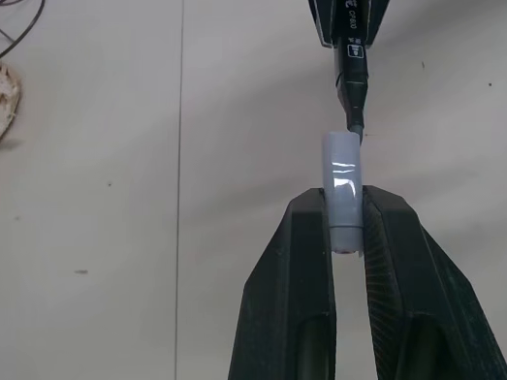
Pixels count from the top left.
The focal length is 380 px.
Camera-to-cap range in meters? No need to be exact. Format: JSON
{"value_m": 0.10}
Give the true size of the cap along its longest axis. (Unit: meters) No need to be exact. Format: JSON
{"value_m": 0.03}
